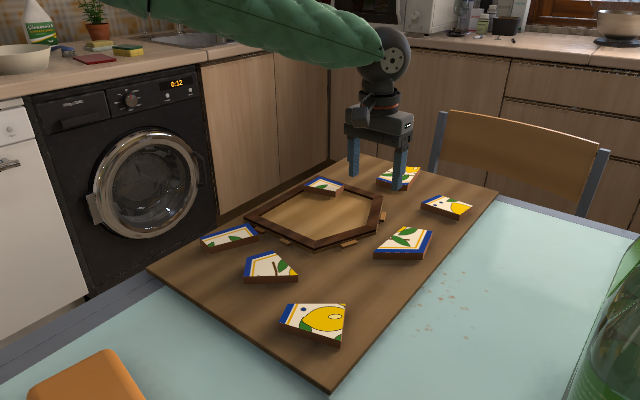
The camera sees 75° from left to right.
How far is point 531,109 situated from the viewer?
70.07 inches

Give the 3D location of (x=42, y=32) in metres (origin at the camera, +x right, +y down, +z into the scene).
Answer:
(-1.084, -0.655, 1.633)

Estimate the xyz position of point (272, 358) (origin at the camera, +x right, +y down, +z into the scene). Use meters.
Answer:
(-0.053, 0.178, 0.469)

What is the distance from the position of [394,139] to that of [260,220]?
25.5 centimetres

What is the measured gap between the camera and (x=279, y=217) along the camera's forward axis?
27.87 inches

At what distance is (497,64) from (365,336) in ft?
5.453

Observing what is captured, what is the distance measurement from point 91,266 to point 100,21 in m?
1.035

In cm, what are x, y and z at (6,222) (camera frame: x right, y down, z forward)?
(-96.5, 6.9, 128.6)

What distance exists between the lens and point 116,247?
161.1cm

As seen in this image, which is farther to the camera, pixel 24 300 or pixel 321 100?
pixel 321 100

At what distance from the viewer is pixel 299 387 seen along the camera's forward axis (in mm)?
437

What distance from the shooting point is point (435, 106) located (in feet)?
6.686

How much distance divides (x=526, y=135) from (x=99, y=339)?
1.132 meters

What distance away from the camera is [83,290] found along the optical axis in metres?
1.558

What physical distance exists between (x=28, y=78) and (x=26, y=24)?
21.92 inches

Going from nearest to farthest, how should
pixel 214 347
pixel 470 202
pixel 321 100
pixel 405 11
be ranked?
pixel 214 347, pixel 470 202, pixel 405 11, pixel 321 100

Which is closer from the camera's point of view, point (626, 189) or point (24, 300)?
point (24, 300)

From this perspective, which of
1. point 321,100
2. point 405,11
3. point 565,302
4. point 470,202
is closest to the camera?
point 565,302

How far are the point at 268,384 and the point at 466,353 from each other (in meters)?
0.225

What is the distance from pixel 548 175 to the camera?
1149mm

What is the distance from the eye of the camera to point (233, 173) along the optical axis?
197.8cm

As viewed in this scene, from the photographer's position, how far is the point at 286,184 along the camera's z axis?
7.967 ft

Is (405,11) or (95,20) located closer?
(95,20)
